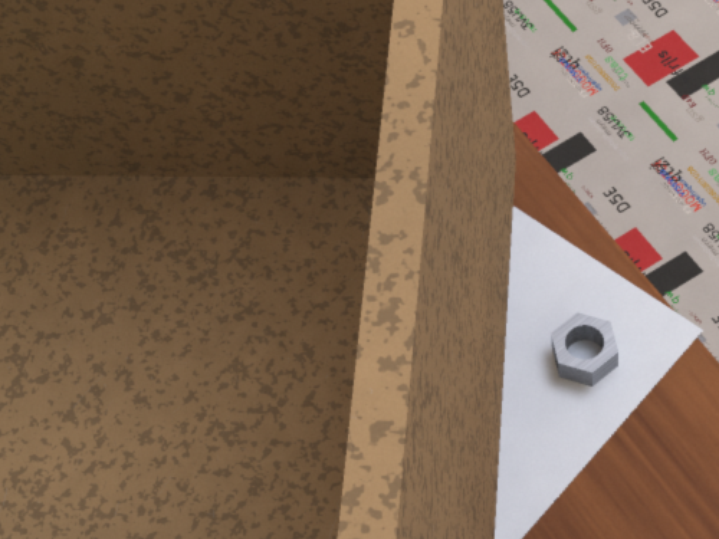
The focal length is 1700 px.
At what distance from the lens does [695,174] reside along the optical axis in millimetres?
1541

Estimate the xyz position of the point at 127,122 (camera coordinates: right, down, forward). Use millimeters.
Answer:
(-79, -50, 578)

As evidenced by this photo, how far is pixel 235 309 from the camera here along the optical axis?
0.574 m

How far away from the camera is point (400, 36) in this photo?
1.143ft

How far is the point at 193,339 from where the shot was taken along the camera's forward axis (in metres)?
0.570

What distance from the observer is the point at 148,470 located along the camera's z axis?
21.53 inches

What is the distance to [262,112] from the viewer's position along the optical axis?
1.856 ft

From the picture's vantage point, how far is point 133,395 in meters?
0.562

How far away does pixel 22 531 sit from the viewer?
0.542 metres

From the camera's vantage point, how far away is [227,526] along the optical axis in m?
0.534
